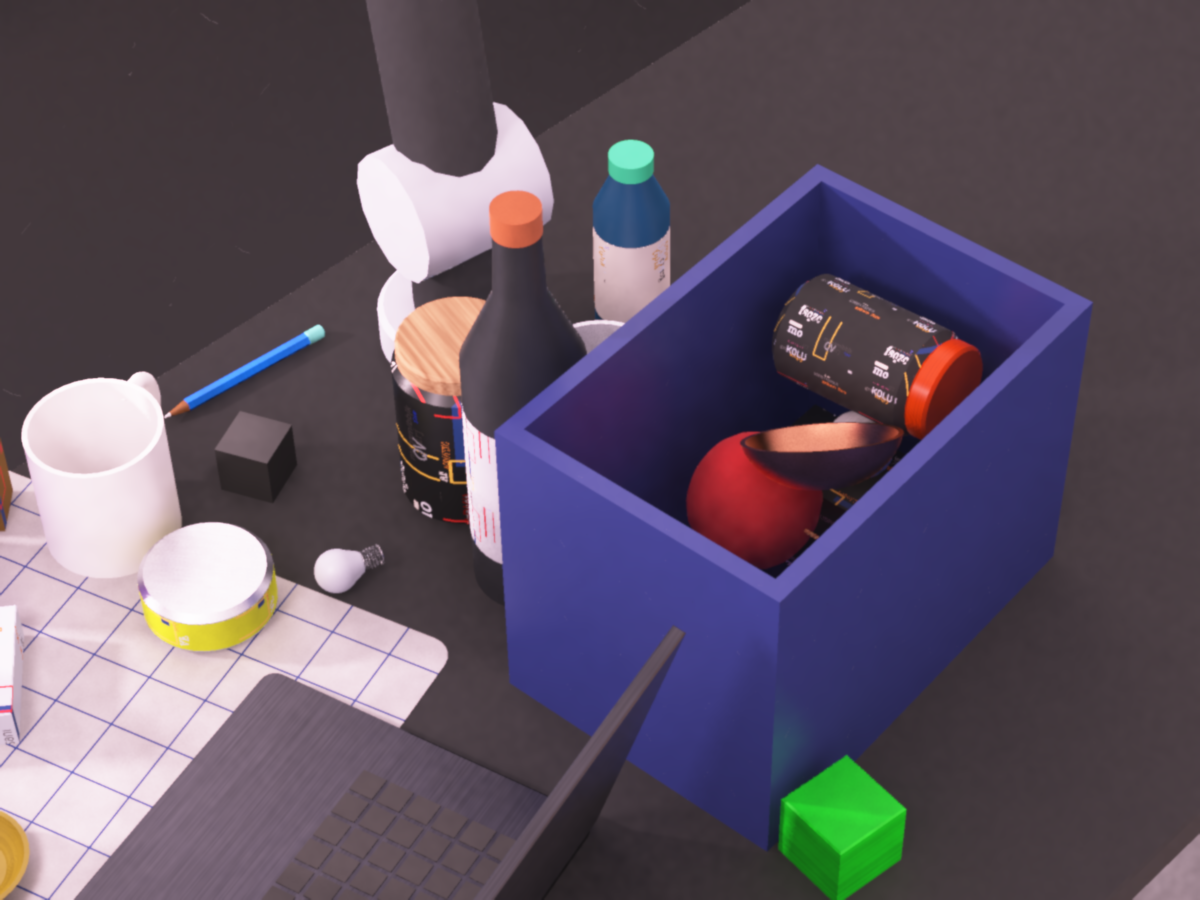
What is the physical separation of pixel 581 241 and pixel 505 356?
403 millimetres

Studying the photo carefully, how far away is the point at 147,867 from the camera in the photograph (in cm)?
154.5

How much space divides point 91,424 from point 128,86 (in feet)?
1.450

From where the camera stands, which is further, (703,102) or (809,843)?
(703,102)

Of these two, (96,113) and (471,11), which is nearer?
(471,11)

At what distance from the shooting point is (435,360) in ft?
5.461

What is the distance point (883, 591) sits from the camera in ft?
4.967

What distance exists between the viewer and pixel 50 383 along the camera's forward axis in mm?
2196

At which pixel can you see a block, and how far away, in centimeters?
[256,457], 174.0 centimeters

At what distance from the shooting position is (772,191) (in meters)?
1.977

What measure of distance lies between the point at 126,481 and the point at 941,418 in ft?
1.651

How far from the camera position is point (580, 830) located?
150.7cm

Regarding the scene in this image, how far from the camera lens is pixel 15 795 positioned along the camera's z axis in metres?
1.598

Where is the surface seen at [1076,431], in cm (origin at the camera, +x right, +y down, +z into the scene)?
(31.9, -1.2, 179.8)

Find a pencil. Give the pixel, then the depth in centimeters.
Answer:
(248,370), 184.0 centimeters

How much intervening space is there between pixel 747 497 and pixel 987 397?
0.536ft

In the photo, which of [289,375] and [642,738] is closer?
[642,738]

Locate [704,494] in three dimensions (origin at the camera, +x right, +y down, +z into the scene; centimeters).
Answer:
(6.2, 2.7, 160.2)

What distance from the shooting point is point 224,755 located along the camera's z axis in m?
1.601
